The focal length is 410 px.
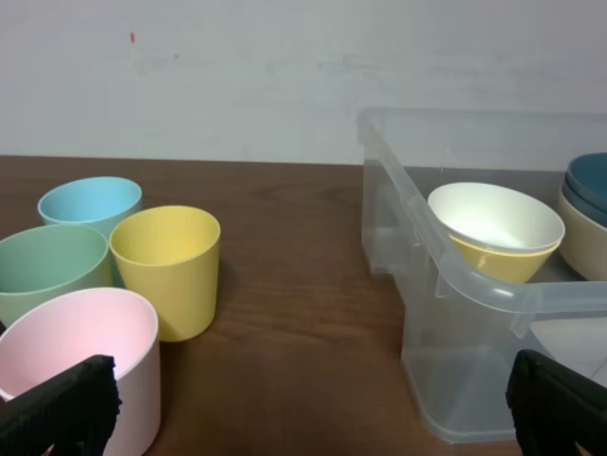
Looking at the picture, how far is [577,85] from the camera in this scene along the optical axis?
1.772ft

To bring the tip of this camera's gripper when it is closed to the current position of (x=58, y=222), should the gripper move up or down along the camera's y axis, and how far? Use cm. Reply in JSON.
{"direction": "up", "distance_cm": 3.8}

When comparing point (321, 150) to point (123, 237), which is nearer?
point (123, 237)

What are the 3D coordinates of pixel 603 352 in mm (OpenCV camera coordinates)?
(151, 63, 204)

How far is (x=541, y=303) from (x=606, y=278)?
0.239 meters

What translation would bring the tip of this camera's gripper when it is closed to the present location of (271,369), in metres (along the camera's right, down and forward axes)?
(-0.023, 0.068, 0.202)

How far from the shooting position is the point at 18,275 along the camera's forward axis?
0.933 ft

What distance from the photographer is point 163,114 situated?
0.572 metres

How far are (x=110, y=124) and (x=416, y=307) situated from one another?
1.683 ft

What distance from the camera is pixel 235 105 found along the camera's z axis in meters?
0.563

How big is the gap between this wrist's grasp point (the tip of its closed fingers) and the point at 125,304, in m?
0.179

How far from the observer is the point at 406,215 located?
239mm

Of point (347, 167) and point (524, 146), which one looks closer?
point (524, 146)

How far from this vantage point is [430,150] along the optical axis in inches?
15.68

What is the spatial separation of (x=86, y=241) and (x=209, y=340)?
0.383 ft

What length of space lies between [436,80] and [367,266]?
0.292 meters

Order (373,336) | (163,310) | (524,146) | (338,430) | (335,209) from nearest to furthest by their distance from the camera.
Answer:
(338,430) → (163,310) → (373,336) → (524,146) → (335,209)

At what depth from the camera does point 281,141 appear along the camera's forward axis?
1.936 feet

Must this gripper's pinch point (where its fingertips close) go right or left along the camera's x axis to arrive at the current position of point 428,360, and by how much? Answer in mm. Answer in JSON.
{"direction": "right", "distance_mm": 75}

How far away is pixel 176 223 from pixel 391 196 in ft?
0.558

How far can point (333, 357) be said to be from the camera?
12.15 inches

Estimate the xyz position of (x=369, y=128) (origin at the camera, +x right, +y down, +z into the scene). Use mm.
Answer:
(56, -83, 344)

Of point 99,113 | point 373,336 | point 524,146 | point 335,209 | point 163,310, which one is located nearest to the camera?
point 163,310

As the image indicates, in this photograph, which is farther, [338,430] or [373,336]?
[373,336]

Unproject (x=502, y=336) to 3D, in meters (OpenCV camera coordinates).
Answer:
(0.094, 0.051, 0.192)

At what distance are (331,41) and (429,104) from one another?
0.156 meters

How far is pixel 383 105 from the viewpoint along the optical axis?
55.9 cm
